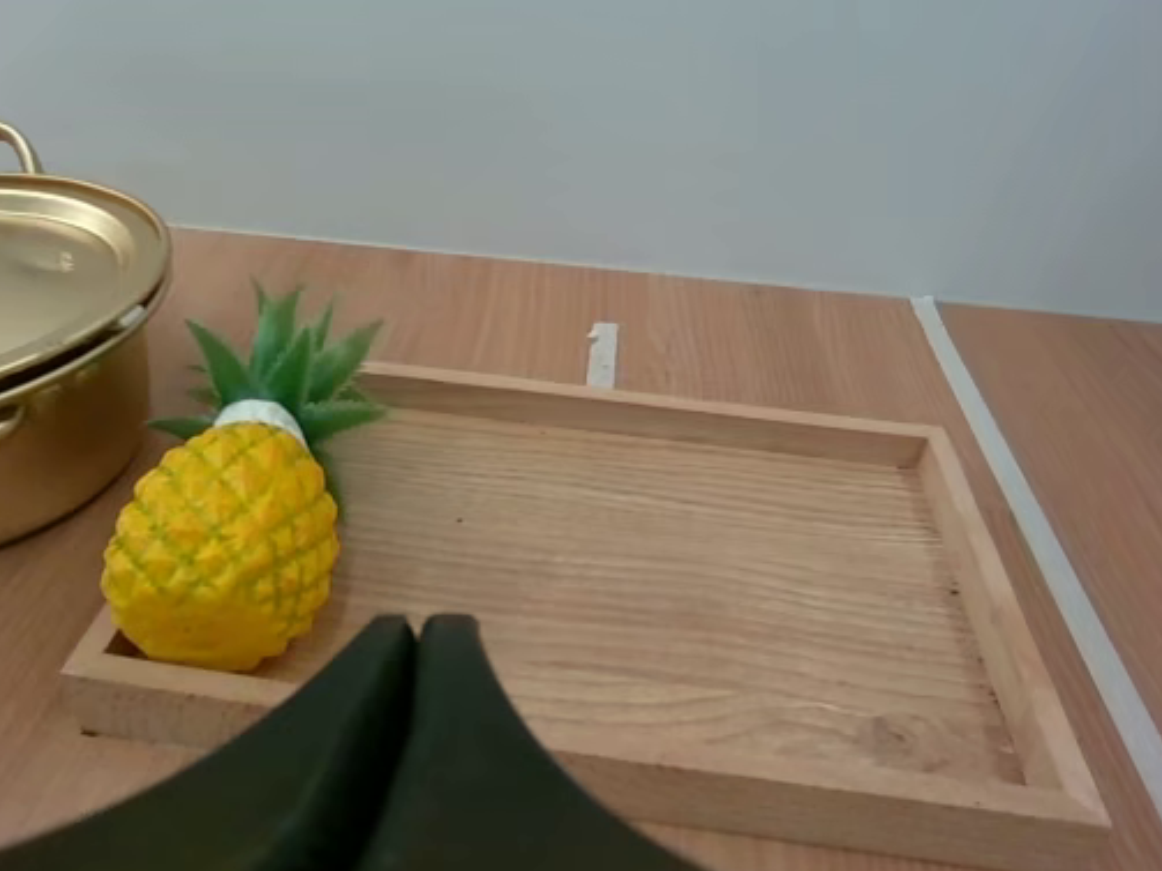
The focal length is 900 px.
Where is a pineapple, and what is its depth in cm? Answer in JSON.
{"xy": [222, 553], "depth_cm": 21.6}
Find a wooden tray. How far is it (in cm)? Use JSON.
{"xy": [751, 615], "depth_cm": 27.7}
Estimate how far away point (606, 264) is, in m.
0.482
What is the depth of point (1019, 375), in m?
0.414
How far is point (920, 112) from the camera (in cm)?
41.7
